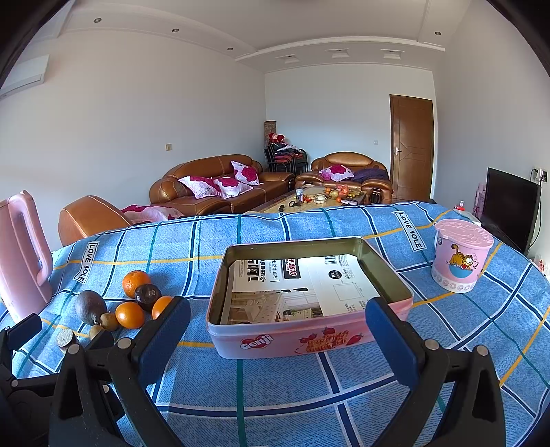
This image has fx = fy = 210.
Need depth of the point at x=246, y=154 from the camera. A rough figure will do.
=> about 3.8 meters
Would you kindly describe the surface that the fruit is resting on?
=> The fruit is resting on a blue cloth with a pattern of white, yellow and dark stripes.
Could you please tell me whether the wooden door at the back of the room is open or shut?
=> The wooden door at the back of the room is shut.
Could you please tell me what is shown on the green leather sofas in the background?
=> The sofas in the background are actually brown rather than green, and they have pink-and-white cushions on them.
